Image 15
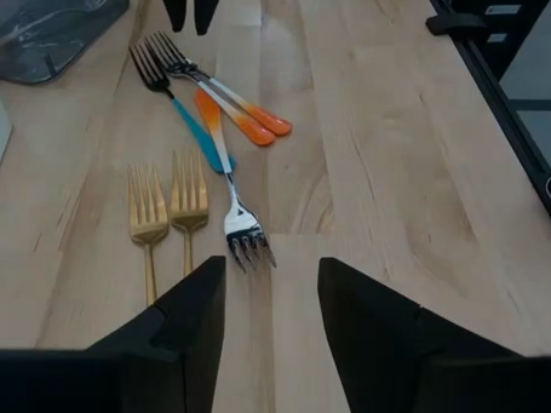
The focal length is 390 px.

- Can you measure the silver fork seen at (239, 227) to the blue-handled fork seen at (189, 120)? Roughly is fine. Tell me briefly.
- approx 117 mm
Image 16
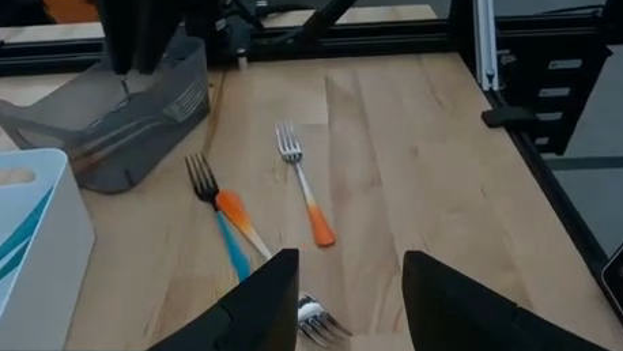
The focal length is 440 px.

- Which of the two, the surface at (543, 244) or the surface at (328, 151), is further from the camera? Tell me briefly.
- The surface at (328, 151) sits farther back.
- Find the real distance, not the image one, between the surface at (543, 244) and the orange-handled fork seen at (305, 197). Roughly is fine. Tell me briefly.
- Just about 212 mm.
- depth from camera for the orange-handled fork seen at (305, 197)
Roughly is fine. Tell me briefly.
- The orange-handled fork seen at (305, 197) sits about 419 mm away.
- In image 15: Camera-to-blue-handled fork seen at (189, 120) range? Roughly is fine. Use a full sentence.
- The camera is 329 mm from the blue-handled fork seen at (189, 120).
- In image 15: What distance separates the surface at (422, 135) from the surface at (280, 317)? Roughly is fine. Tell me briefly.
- Around 199 mm.
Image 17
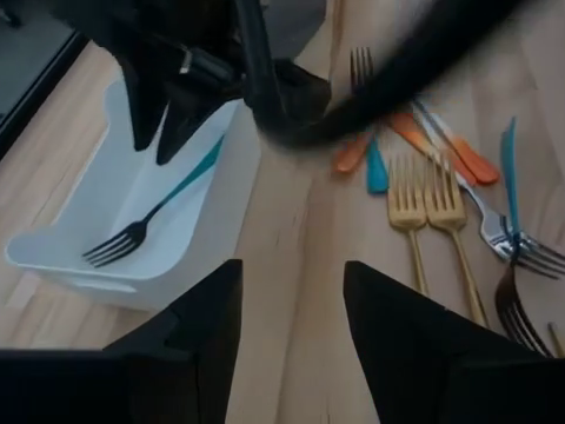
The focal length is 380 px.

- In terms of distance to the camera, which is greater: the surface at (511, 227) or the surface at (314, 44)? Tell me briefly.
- The surface at (314, 44) is the more distant one.
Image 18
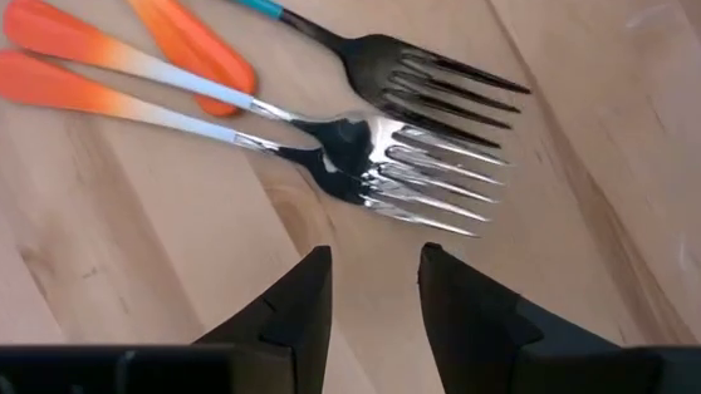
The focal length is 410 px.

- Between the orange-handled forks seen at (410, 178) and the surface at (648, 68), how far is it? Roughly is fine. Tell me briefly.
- Just about 78 mm.
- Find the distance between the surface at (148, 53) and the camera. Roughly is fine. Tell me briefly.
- It's roughly 136 mm from the lens.
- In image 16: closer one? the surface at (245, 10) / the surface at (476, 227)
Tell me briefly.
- The surface at (476, 227) is closest.
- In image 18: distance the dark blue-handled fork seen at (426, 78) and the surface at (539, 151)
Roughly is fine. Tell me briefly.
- It comes to 41 mm.
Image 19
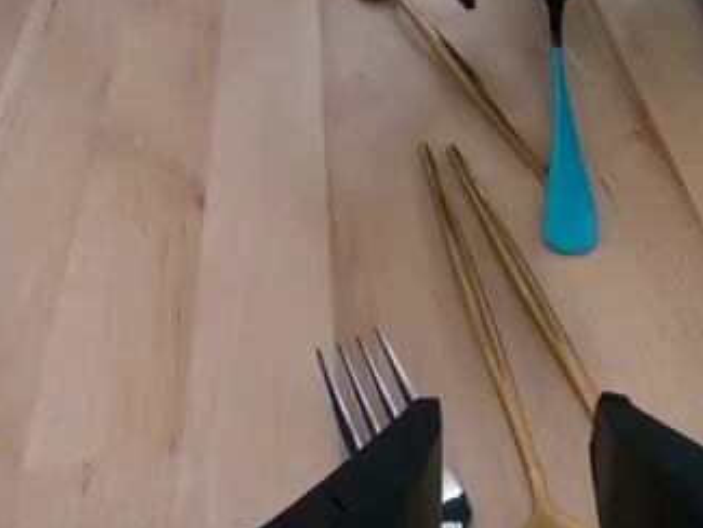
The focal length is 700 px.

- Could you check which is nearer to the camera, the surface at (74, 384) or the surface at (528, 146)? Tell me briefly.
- the surface at (74, 384)
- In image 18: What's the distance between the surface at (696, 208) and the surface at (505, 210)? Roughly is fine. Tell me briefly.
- I'd say 55 mm.
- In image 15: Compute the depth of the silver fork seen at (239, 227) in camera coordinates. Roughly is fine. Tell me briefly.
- Around 268 mm.
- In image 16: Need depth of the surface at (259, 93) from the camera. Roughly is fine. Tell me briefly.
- The camera is 574 mm from the surface at (259, 93).
